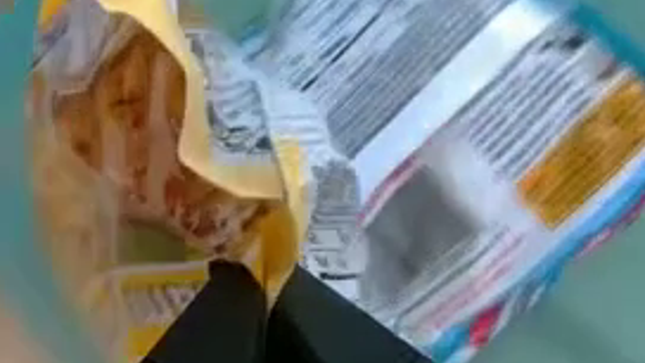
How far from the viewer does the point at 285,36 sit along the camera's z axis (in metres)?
0.200

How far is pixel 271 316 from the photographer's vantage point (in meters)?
0.091

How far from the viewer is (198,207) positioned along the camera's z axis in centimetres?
10.2

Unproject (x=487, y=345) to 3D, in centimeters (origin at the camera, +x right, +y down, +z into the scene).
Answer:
(4.5, 4.6, 22.9)

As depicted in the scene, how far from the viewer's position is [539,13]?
196mm

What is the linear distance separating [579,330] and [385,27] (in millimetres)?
101

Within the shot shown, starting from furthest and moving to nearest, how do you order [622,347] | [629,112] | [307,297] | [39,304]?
[39,304], [622,347], [629,112], [307,297]

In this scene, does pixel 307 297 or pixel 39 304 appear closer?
pixel 307 297

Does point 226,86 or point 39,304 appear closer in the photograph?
point 226,86

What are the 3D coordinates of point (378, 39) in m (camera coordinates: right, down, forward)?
(0.013, -0.035, 0.198)

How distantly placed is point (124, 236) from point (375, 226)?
0.307 ft

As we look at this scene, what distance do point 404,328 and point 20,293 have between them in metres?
0.130

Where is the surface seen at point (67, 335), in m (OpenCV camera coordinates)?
(-0.083, 0.050, 0.245)

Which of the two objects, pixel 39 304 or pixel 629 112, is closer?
pixel 629 112

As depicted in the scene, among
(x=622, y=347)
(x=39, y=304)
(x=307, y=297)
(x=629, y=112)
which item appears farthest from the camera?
(x=39, y=304)

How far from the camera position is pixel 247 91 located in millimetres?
105

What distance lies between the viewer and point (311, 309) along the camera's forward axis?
0.300 feet

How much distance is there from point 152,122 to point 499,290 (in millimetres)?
120

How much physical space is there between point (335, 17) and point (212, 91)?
4.00 inches

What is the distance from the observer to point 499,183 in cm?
19.6

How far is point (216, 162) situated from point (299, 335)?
1.01 inches

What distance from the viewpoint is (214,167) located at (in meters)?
0.098

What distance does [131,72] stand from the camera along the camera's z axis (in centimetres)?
10.2
